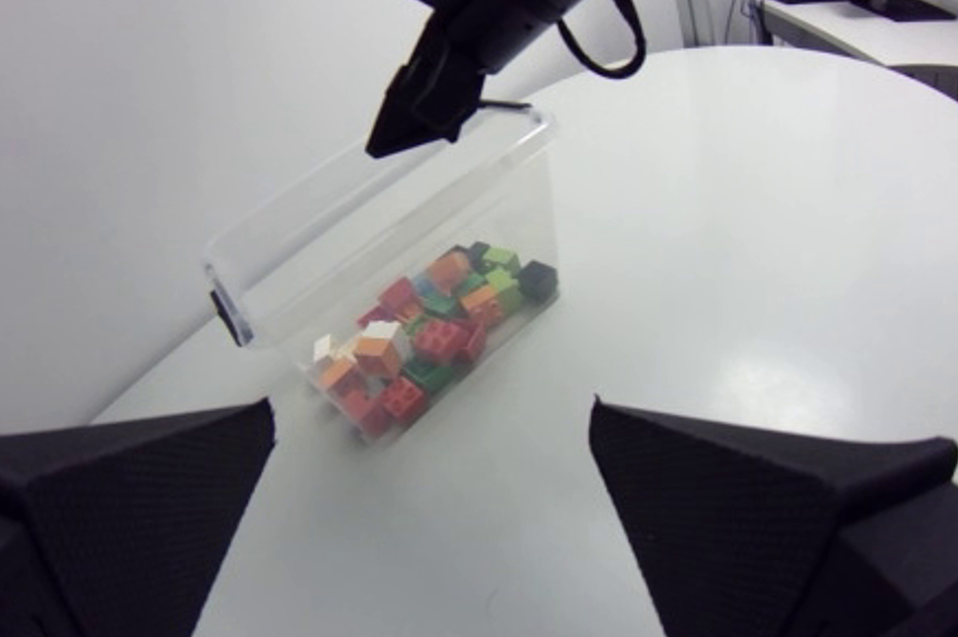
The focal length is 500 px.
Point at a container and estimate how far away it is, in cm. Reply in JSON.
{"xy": [385, 271], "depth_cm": 32.8}
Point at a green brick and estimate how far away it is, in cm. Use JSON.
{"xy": [429, 374], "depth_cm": 40.2}
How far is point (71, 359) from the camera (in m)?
0.576
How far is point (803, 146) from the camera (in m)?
0.495
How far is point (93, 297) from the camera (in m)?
0.577
